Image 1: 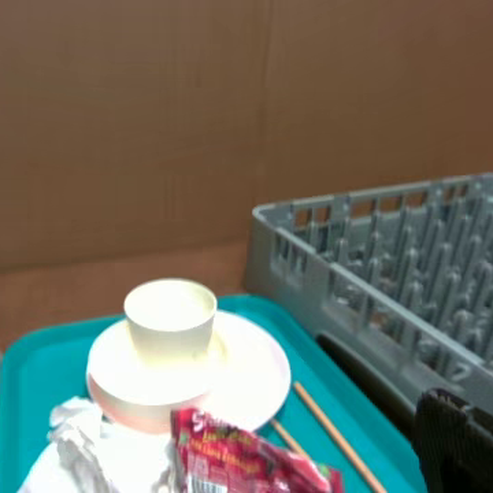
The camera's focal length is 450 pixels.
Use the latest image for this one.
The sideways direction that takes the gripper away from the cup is right.
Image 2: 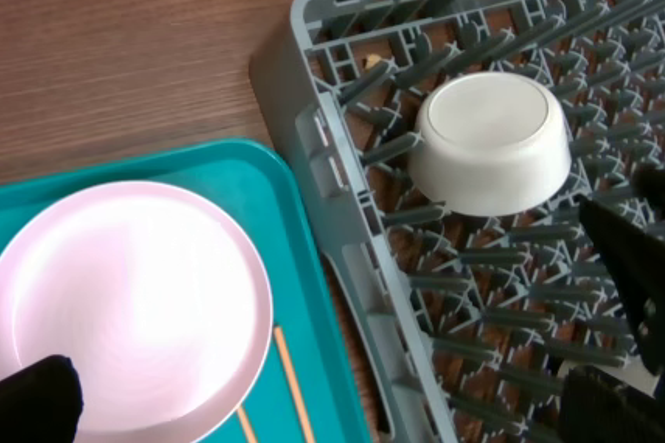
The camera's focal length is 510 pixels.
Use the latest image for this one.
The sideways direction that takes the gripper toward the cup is right.
